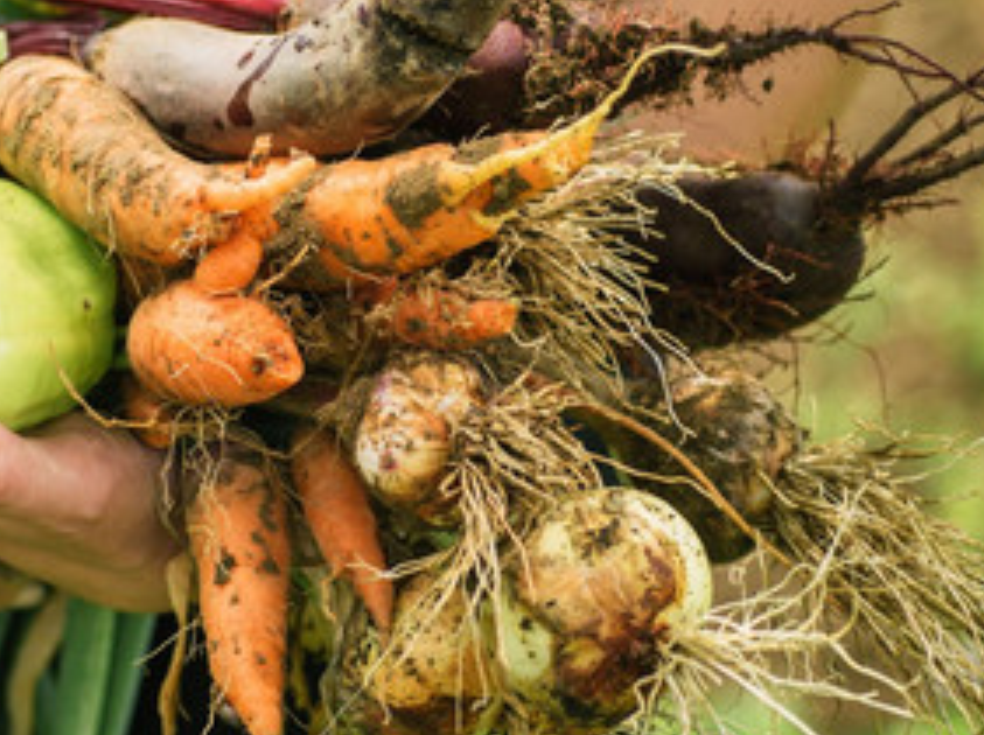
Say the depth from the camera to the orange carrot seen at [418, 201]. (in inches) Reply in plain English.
Approximately 29.2 in.
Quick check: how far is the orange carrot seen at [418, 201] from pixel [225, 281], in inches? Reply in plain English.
roughly 2.1 in
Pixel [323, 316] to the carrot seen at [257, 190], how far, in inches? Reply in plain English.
I'd say 2.4 in.
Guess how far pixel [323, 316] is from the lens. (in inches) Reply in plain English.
Approximately 31.1 in.
